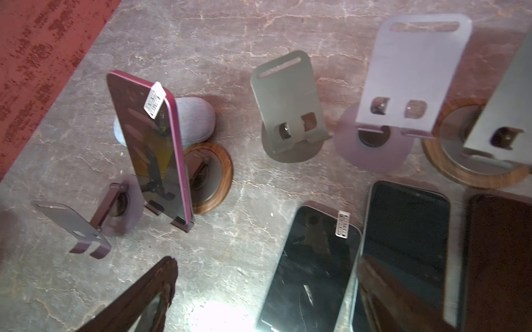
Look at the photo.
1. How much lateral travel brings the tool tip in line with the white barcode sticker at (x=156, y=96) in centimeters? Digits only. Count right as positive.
-7.5
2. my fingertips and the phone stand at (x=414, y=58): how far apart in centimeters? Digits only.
17.8
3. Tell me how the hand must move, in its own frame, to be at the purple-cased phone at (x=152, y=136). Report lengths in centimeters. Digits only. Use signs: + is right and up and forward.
(-9.3, 3.3, 9.2)
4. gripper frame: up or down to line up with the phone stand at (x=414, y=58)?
up
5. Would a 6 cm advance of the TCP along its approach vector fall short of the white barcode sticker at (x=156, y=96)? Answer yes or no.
Yes
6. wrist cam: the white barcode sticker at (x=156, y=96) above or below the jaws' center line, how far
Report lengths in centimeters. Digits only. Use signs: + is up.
6.6
